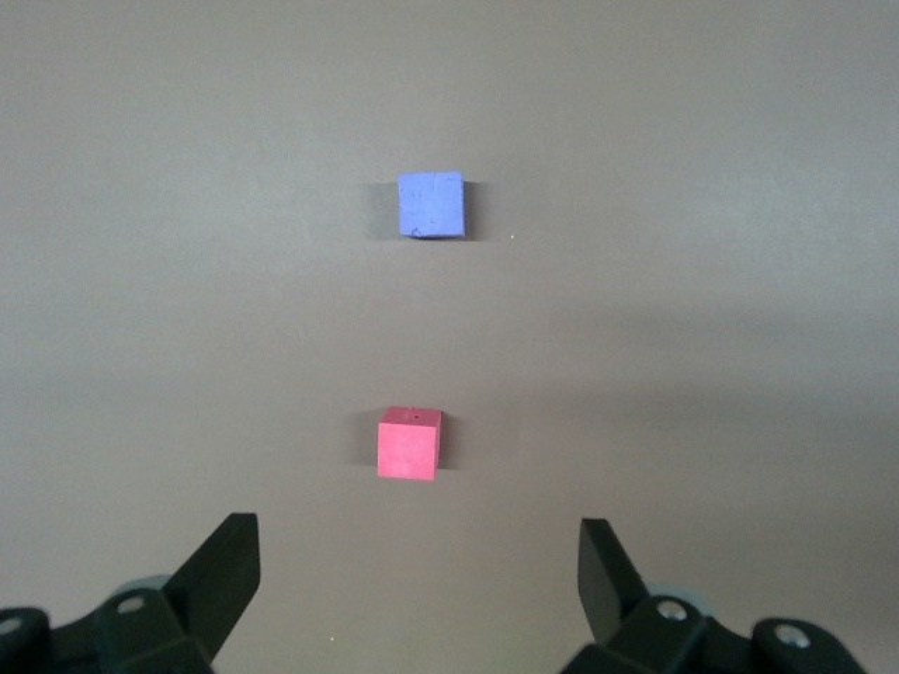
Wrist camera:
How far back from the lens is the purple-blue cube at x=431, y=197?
Looks like 52.2cm.
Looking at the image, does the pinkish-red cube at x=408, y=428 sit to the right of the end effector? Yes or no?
no
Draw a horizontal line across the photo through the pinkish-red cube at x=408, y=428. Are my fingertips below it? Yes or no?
Yes.
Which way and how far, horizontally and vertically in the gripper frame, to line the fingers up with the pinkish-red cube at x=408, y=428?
It's 3.8cm left and 6.1cm down.
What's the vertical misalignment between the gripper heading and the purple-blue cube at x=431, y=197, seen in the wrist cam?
17.0cm up relative to the gripper axis.
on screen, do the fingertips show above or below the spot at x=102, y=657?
The fingertips appear above the spot at x=102, y=657 in the picture.
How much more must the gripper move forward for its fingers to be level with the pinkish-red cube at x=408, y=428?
39.3cm forward.
